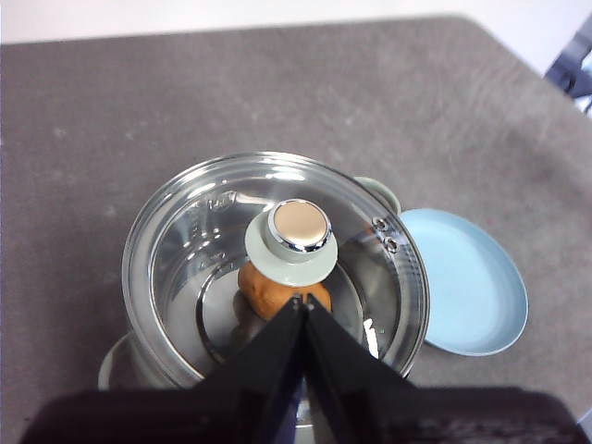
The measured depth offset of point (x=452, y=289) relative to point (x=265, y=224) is 216mm.
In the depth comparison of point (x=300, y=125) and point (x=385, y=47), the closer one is point (x=300, y=125).
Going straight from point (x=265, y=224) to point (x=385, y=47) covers 691mm.
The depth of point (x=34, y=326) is 399mm.
